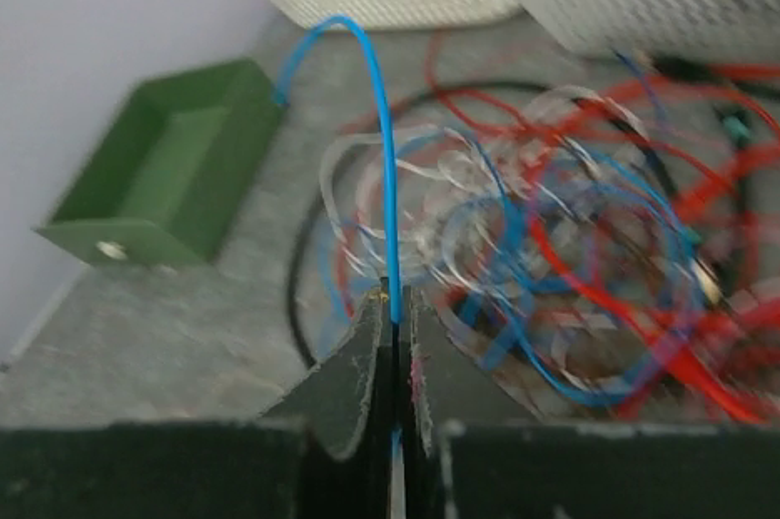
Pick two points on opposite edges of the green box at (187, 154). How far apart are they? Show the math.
True size ≈ 21.7 cm
Edges: (113, 260), (252, 62)
Apparent size = √((252 - 113)² + (260 - 62)²) = 242 px
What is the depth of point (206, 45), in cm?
79.9
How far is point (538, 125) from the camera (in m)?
0.459
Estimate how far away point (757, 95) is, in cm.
39.1
